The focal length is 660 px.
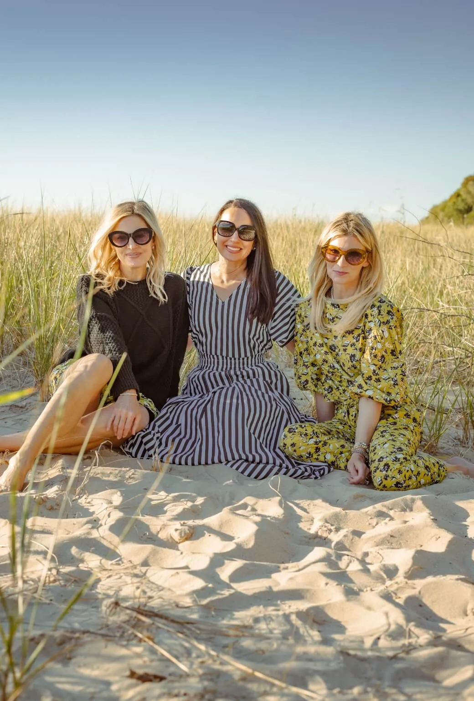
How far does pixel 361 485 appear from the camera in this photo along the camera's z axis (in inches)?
110

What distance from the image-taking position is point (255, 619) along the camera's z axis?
1.62 metres

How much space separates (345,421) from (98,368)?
46.8 inches

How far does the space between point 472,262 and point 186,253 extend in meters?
2.38

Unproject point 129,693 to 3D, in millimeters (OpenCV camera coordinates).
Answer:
(-215, 687, 1323)

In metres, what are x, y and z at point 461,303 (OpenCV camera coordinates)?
(1.64, -0.34, 4.81)

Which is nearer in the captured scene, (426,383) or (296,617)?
(296,617)

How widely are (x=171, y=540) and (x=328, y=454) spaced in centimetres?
112

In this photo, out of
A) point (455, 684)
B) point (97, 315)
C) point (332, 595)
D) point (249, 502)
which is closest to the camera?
point (455, 684)

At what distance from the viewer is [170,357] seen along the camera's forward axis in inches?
129

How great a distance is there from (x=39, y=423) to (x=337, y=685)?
1558 millimetres

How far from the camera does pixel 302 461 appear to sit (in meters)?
2.98

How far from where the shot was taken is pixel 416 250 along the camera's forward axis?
728cm

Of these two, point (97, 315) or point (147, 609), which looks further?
point (97, 315)

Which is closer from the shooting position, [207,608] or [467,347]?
[207,608]

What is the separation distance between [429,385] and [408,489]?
1.59 metres

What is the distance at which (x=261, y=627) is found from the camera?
62.3 inches

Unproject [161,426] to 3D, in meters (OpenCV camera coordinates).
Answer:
(-0.35, 0.35, 3.05)

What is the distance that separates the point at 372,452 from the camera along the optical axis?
111 inches

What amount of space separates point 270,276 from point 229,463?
0.92 m

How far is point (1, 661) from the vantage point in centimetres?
136

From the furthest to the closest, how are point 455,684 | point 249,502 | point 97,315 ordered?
1. point 97,315
2. point 249,502
3. point 455,684

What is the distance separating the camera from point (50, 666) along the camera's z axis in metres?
1.39
